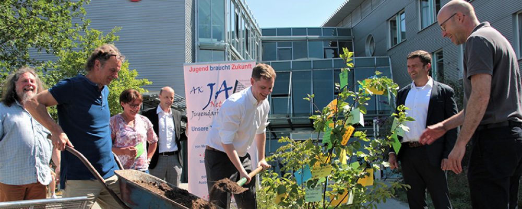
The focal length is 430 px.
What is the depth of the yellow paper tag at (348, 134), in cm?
311.1
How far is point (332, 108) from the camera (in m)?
3.195
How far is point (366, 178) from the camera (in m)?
3.146
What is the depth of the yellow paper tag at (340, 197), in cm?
316.8
